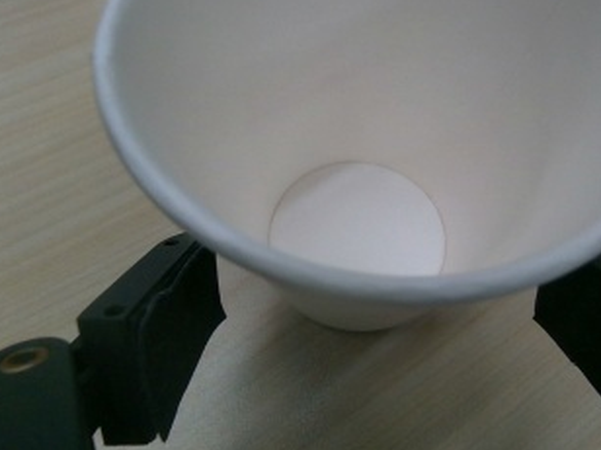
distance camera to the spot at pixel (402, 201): 145 millimetres
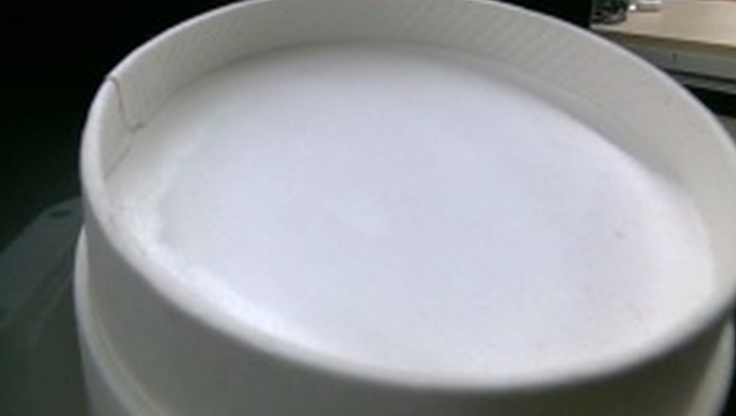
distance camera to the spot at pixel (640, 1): 1843 millimetres
